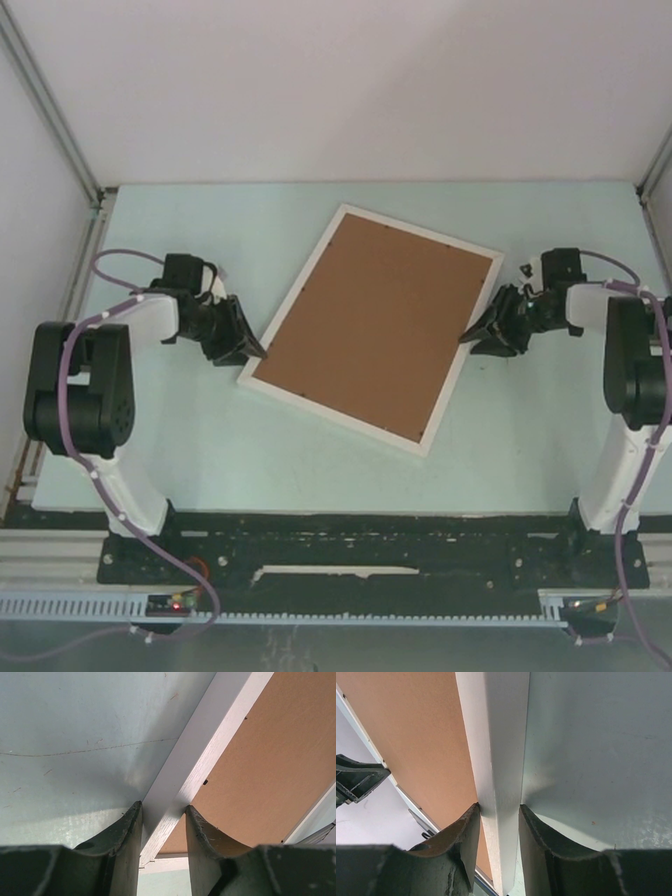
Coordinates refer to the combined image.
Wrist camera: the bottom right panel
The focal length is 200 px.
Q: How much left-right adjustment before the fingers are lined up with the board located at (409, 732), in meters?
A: left by 0.100 meters
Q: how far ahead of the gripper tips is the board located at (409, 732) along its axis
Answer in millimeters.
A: ~103 millimeters
